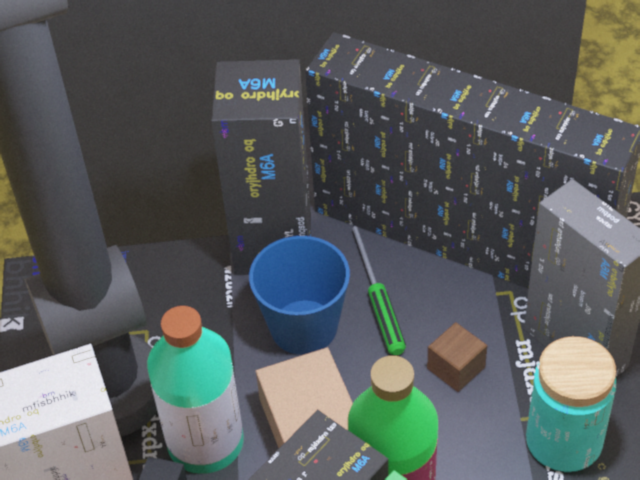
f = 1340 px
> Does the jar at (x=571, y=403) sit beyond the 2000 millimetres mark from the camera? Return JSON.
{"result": false}
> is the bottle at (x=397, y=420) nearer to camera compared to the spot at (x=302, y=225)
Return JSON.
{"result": true}
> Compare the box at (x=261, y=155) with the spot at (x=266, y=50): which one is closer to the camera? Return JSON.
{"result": "box at (x=261, y=155)"}
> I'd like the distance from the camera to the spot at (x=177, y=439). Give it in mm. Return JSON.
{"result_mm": 1094}
